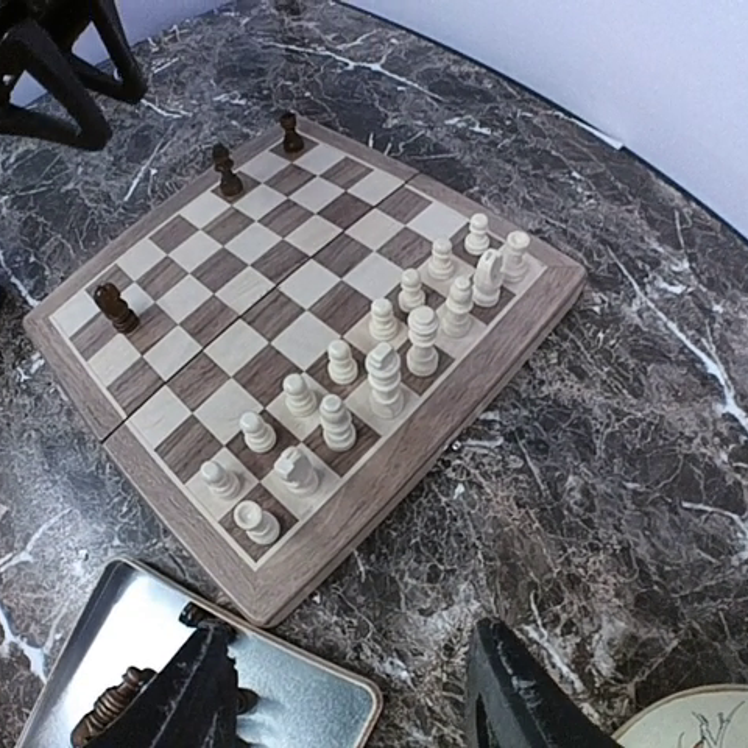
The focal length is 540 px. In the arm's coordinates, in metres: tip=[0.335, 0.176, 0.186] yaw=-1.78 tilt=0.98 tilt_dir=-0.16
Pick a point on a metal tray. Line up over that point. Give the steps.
Metal tray: pixel (320, 705)
Going straight down, the gripper lands at: (379, 654)
Error right in the picture: about -0.031 m
Error up in the picture: about -0.027 m
Picture right, in the arm's axes = (cos(yaw), sin(yaw)) = (cos(-1.78), sin(-1.78)) = (-0.208, -0.978)
Picture up, in the arm's axes = (-sin(yaw), cos(yaw)) = (0.978, -0.208)
Move = error right * picture right + error up * picture up = -0.031 * (-0.208, -0.978) + (-0.027) * (0.978, -0.208) = (-0.020, 0.036) m
Target = tip + move = (0.335, 0.176) + (-0.020, 0.036) = (0.315, 0.212) m
Distance to move = sqrt((-0.020)^2 + 0.036^2) = 0.041 m
Lined up before the move (within 0.02 m)? 0.041 >= 0.02, so no
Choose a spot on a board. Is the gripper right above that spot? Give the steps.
Board: pixel (243, 284)
Going straight down, the gripper lands at: (379, 654)
Error right in the picture: about -0.081 m
Error up in the picture: about 0.220 m
Picture right, in the arm's axes = (cos(yaw), sin(yaw)) = (cos(-1.78), sin(-1.78)) = (-0.208, -0.978)
Picture up, in the arm's axes = (-sin(yaw), cos(yaw)) = (0.978, -0.208)
Move = error right * picture right + error up * picture up = -0.081 * (-0.208, -0.978) + 0.220 * (0.978, -0.208) = (0.232, 0.033) m
Target = tip + move = (0.335, 0.176) + (0.232, 0.033) = (0.567, 0.209) m
Distance to move = sqrt(0.232^2 + 0.033^2) = 0.234 m
Lined up (within 0.02 m)? 0.234 >= 0.02, so no
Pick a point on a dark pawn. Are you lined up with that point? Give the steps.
Dark pawn: pixel (108, 299)
Going straight down, the gripper lands at: (379, 654)
Error right in the picture: about -0.160 m
Error up in the picture: about 0.193 m
Picture right, in the arm's axes = (cos(yaw), sin(yaw)) = (cos(-1.78), sin(-1.78)) = (-0.208, -0.978)
Picture up, in the arm's axes = (-sin(yaw), cos(yaw)) = (0.978, -0.208)
Move = error right * picture right + error up * picture up = -0.160 * (-0.208, -0.978) + 0.193 * (0.978, -0.208) = (0.222, 0.116) m
Target = tip + move = (0.335, 0.176) + (0.222, 0.116) = (0.557, 0.292) m
Distance to move = sqrt(0.222^2 + 0.116^2) = 0.250 m
Lined up (within 0.02 m)? 0.250 >= 0.02, so no
